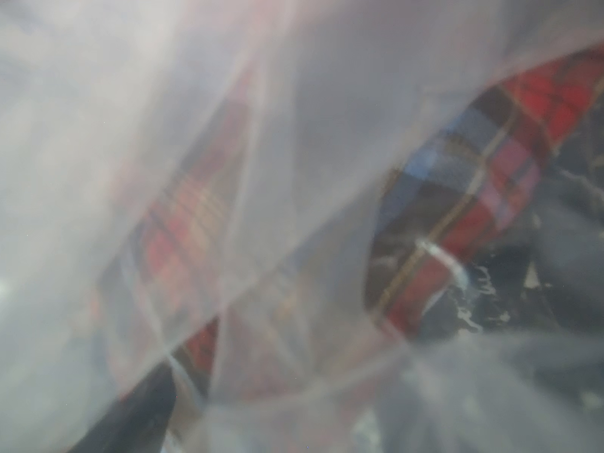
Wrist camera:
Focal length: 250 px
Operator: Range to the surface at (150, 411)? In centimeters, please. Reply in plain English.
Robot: 8.0 centimetres from the camera.
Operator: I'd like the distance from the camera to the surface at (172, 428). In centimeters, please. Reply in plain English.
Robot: About 15.6 centimetres.
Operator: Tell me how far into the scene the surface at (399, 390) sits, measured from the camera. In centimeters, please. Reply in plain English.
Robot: It's 15.7 centimetres away.
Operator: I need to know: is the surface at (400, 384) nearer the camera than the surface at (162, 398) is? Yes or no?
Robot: no
